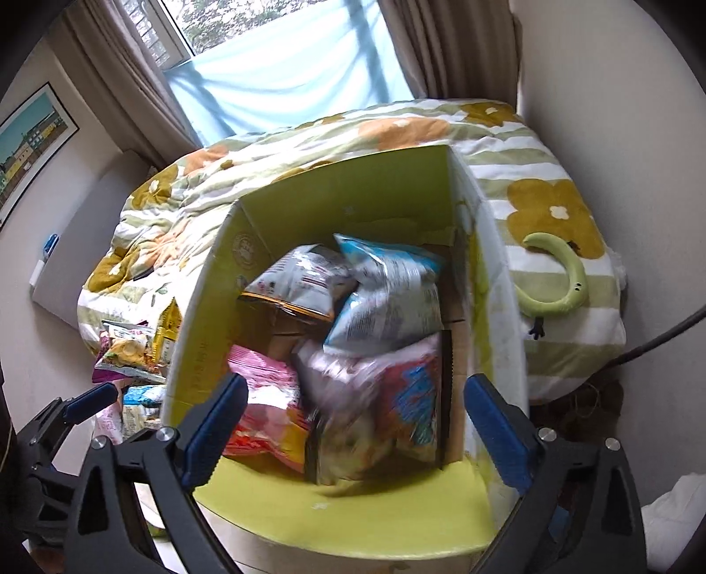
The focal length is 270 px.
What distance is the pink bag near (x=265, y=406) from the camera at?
roughly 7.4 inches
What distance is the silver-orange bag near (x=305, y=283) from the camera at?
roughly 9.6 inches
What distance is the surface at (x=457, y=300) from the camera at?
roughly 10.6 inches
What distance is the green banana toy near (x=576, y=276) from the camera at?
roughly 15.2 inches
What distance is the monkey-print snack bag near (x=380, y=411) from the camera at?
roughly 7.3 inches
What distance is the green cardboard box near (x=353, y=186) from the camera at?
roughly 10.7 inches
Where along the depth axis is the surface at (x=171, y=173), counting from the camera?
roughly 39.9 inches
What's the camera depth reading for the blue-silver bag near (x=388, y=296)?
roughly 8.4 inches
